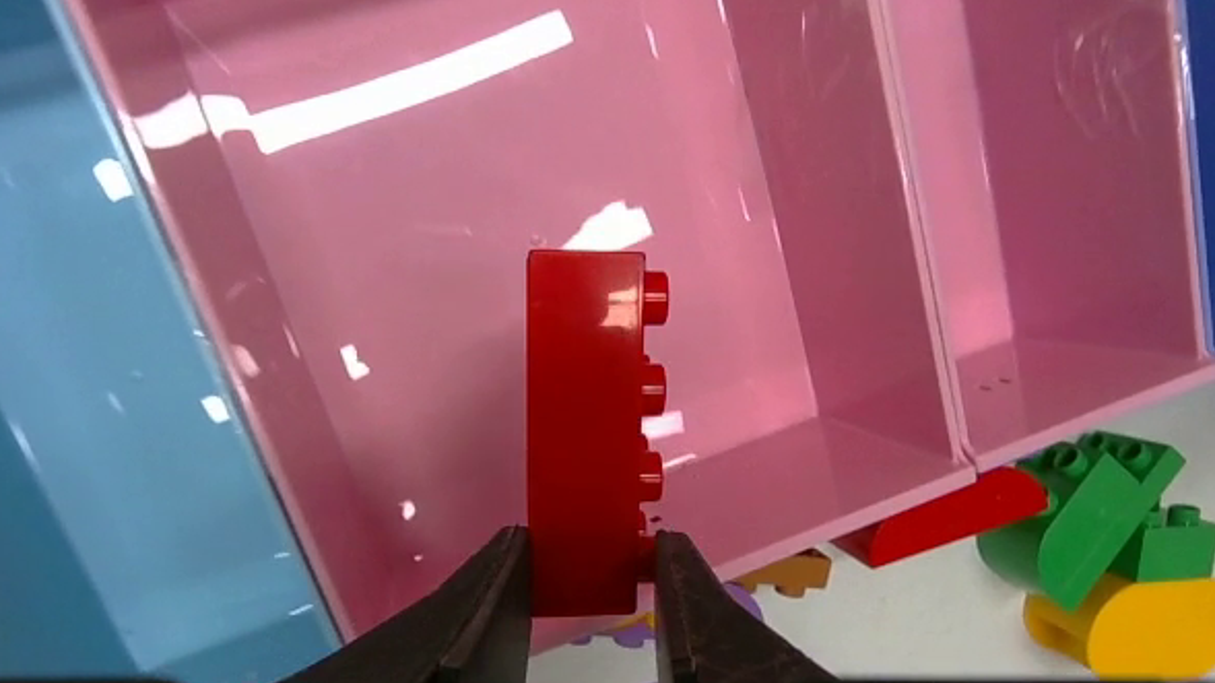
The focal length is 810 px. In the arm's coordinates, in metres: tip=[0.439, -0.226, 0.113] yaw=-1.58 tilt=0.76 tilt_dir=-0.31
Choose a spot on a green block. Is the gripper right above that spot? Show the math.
Green block: at (1176, 543)
Where the gripper would land: (592, 548)
Gap right in the image: about 0.216 m
Gap up in the image: about -0.033 m
Image right, in the arm's axes = (cos(yaw), sin(yaw)) = (cos(-1.58), sin(-1.58)) = (-0.009, -1.000)
Image up, in the arm's axes = (-sin(yaw), cos(yaw)) = (1.000, -0.009)
Move = gap right * image right + gap up * image up = 0.216 * (-0.009, -1.000) + (-0.033) * (1.000, -0.009) = (-0.035, -0.216) m
New position = tip + move = (0.439, -0.226) + (-0.035, -0.216) = (0.404, -0.442) m
Length of the move = sqrt((-0.035)^2 + (-0.216)^2) = 0.219 m
Lined up (within 0.02 m)? 0.219 >= 0.02, so no
